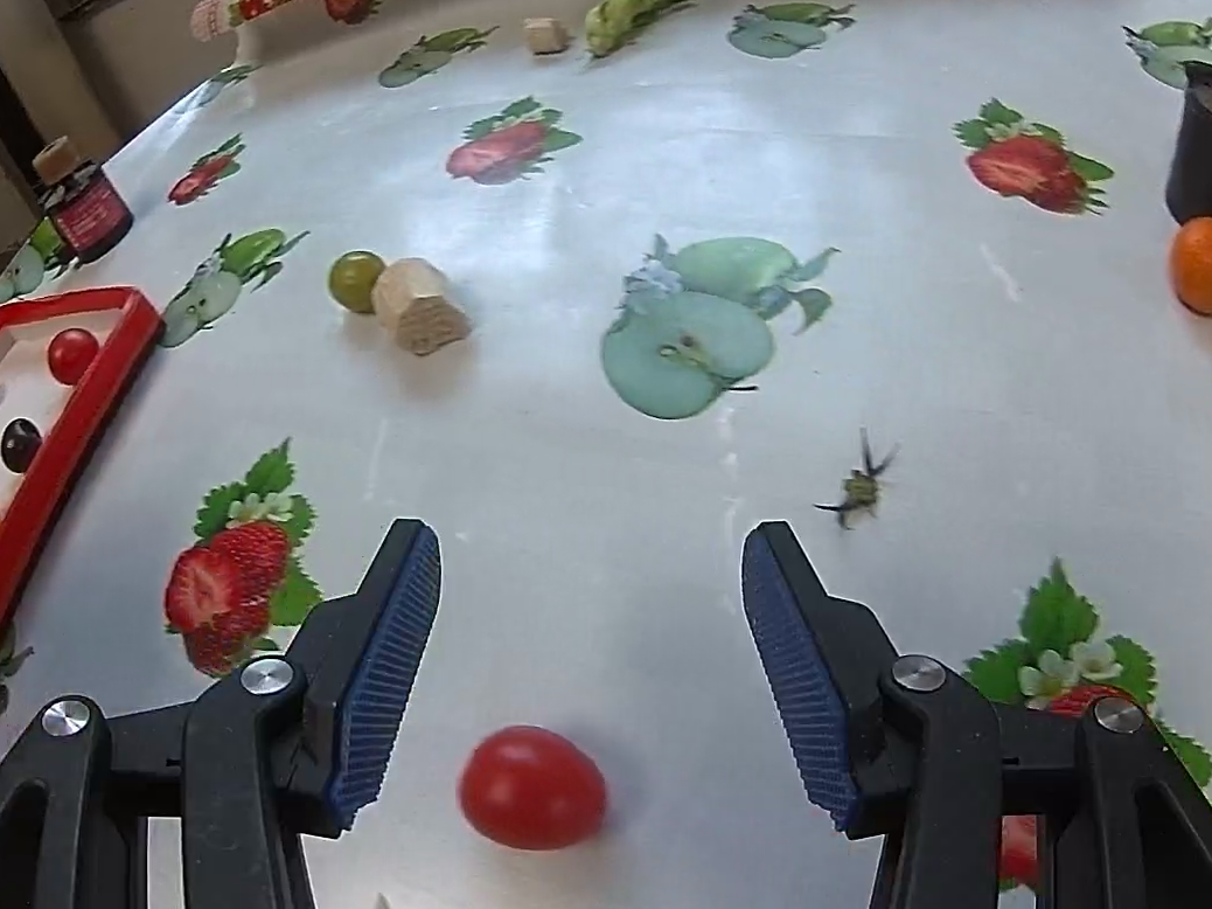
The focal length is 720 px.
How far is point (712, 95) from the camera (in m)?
0.362
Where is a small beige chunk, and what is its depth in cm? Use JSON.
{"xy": [415, 309], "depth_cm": 26.0}
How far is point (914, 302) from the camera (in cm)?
23.6
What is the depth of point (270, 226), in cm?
38.5
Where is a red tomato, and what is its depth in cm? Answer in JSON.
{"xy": [531, 789], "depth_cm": 13.7}
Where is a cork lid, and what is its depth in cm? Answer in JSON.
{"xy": [57, 160], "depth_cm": 39.3}
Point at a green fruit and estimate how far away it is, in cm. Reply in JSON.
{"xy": [356, 271], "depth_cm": 28.9}
